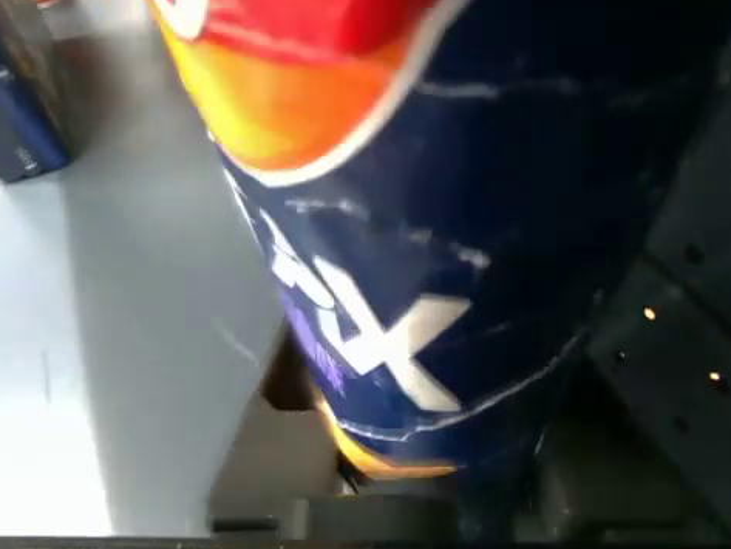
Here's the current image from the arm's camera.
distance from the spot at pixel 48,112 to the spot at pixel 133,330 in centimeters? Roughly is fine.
About 12 cm
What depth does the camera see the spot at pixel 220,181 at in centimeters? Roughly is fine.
About 29 cm
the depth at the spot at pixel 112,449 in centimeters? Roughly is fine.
About 19 cm
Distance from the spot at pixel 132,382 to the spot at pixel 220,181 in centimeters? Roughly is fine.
About 13 cm
